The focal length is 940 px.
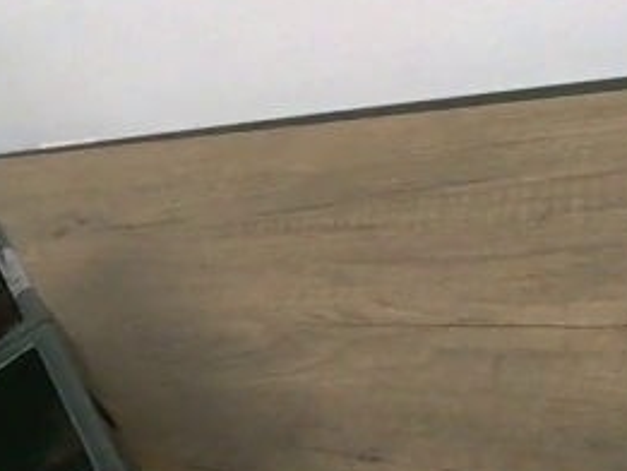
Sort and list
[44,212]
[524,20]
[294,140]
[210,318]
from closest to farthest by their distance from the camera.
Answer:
[210,318] → [524,20] → [294,140] → [44,212]

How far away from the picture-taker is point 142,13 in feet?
2.085

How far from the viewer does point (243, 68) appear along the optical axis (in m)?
0.636

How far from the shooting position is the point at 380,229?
497 millimetres

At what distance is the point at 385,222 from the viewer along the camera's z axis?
1.636 ft

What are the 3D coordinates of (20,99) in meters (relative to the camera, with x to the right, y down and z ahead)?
(-0.225, -0.102, 0.747)

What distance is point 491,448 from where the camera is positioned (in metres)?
0.361

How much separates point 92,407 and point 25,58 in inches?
16.82

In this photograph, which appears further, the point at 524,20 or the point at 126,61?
the point at 126,61

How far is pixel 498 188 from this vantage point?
483mm

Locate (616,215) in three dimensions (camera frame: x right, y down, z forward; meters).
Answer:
(0.140, -0.009, 0.431)

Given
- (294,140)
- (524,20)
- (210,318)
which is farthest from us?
(294,140)

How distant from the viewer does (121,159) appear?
68.2 cm

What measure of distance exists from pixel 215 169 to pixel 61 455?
0.239 m

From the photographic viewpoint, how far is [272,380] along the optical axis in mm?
443

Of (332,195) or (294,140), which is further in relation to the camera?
(294,140)

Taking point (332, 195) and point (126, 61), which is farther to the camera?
point (126, 61)

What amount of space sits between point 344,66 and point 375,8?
49 millimetres

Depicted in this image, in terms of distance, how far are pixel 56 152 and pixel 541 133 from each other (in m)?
0.424

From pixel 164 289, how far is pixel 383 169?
0.141 m

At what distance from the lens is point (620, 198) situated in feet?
1.439

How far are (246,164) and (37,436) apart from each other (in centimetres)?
24.1

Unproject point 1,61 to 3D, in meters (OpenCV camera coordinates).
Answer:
(-0.231, -0.127, 0.724)
